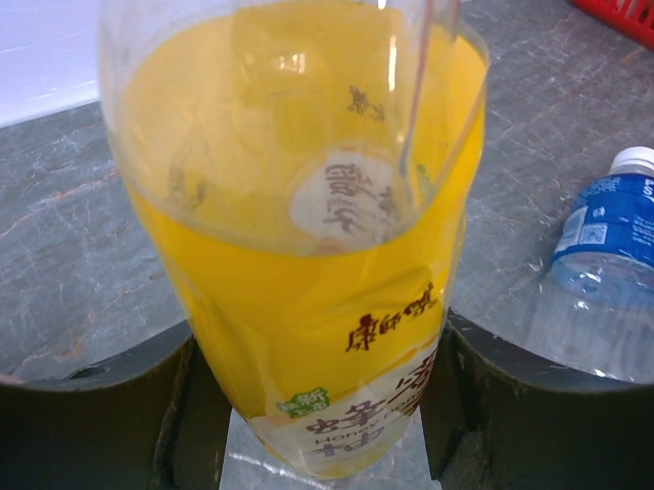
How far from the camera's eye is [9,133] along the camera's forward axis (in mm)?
392

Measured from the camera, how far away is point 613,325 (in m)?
0.27

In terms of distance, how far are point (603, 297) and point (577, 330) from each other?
2.8cm

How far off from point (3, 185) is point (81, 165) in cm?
6.8

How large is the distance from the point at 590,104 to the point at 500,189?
14.5 cm

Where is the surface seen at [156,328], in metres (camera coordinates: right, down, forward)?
(-0.124, 0.058, 0.279)

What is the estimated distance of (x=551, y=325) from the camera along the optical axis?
0.878 feet

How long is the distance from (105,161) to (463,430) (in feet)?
1.25

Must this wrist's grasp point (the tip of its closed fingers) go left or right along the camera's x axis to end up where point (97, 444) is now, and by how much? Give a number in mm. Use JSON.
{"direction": "left", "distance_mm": 32}

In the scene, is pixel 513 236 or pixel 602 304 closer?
pixel 602 304

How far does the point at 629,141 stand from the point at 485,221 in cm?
16.4

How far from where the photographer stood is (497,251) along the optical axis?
298mm

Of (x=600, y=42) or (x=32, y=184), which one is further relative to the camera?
(x=600, y=42)

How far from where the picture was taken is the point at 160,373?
78mm

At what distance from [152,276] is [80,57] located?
0.866ft

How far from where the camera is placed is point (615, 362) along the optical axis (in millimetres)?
253

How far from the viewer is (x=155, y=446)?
75 mm

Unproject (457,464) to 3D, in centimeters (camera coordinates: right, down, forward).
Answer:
(3.0, 5.3, 9.6)

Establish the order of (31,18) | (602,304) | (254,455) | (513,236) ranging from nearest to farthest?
(254,455), (602,304), (513,236), (31,18)

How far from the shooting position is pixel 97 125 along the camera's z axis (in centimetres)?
39.1

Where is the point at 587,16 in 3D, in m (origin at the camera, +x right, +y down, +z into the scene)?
(0.287, -0.259, 0.448)

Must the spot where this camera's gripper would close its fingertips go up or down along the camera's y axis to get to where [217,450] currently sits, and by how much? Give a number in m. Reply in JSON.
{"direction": "down", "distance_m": 0.039}

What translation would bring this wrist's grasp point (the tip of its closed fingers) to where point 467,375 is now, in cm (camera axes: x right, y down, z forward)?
(3.2, 0.9, -6.1)

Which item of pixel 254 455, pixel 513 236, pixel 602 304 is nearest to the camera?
pixel 254 455

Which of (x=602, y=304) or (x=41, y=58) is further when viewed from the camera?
(x=41, y=58)

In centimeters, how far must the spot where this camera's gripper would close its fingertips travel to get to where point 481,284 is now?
17.4

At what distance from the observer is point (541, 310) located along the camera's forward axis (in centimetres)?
27.3
